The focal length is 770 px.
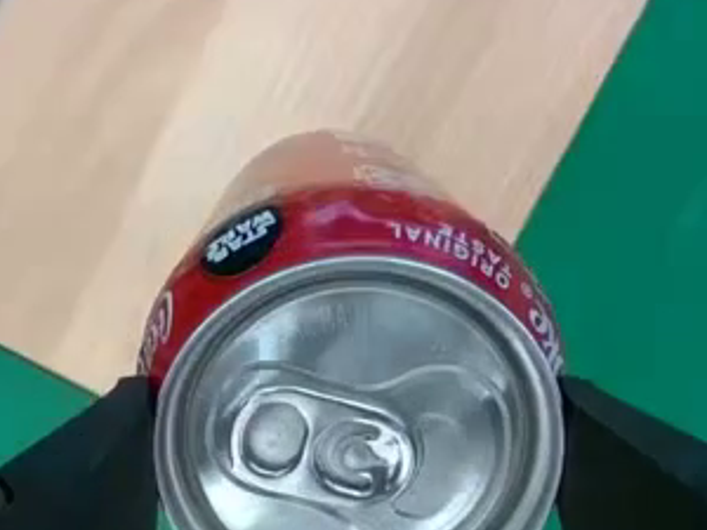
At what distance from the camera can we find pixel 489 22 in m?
0.274

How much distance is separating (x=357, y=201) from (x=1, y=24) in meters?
0.217

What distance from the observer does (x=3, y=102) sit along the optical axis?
10.51 inches

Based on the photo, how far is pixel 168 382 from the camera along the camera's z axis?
0.102m

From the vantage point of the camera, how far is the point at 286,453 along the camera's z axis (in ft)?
0.340

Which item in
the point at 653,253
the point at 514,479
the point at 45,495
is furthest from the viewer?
the point at 653,253

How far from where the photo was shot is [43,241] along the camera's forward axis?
0.884 feet

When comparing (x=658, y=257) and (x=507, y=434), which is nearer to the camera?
(x=507, y=434)

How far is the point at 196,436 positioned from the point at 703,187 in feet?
0.952

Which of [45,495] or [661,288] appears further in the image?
[661,288]

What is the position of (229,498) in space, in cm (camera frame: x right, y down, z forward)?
(-1.7, 3.2, 10.4)

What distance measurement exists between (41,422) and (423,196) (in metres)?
0.264

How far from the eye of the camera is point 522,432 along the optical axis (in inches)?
4.12

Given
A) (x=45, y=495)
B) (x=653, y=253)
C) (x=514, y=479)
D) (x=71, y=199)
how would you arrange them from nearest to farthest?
(x=45, y=495), (x=514, y=479), (x=71, y=199), (x=653, y=253)

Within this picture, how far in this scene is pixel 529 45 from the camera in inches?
10.84

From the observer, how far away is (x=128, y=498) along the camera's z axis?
0.083 meters

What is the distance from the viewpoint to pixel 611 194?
33.2cm

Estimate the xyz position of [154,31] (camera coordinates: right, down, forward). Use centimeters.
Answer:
(-7.1, -8.3, 26.7)

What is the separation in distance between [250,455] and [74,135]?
0.656 ft

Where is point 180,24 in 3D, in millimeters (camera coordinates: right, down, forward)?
(-62, -85, 267)

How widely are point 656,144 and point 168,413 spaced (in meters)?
0.284

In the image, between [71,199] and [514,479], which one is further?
[71,199]

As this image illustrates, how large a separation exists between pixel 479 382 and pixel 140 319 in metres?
0.193
